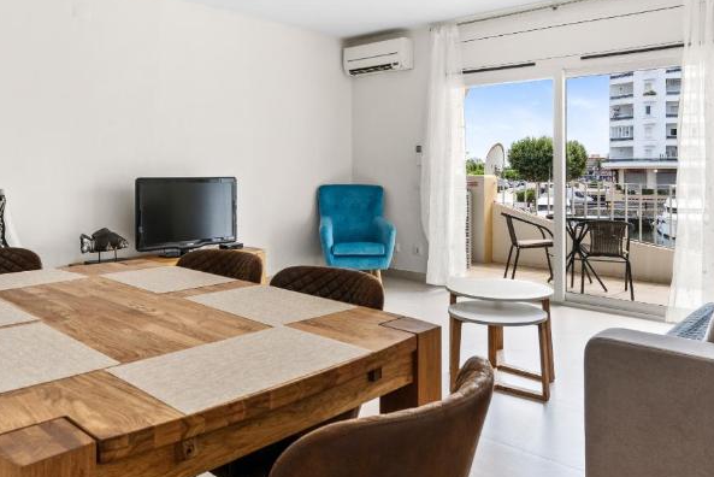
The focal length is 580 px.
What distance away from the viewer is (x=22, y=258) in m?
2.32

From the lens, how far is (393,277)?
607 centimetres

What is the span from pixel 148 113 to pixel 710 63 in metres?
4.09

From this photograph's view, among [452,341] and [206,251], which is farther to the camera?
[452,341]

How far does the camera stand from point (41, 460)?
69 cm

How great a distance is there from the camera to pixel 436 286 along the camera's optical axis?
561 centimetres

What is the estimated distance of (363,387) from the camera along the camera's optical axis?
3.76ft

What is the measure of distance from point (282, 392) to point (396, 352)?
1.04 ft

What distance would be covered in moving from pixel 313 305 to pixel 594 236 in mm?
4029

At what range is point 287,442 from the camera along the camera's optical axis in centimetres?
149

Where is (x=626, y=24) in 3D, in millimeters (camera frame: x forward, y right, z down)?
(4436, 2046, -1632)

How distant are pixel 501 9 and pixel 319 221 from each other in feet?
8.48

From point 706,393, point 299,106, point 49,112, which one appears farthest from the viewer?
point 299,106

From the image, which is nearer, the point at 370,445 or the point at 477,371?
the point at 370,445

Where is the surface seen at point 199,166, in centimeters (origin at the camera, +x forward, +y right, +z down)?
(487, -135, -61)

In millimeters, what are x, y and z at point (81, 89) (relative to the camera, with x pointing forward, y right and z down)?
(4064, -1979, -1068)

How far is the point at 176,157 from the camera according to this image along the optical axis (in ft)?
15.4

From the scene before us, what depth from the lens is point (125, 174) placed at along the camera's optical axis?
4.38m

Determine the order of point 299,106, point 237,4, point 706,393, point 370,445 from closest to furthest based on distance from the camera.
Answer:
point 370,445 < point 706,393 < point 237,4 < point 299,106

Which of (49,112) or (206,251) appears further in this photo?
(49,112)

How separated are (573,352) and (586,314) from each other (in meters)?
1.07

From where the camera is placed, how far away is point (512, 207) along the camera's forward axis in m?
5.75

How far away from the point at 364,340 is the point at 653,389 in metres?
0.89
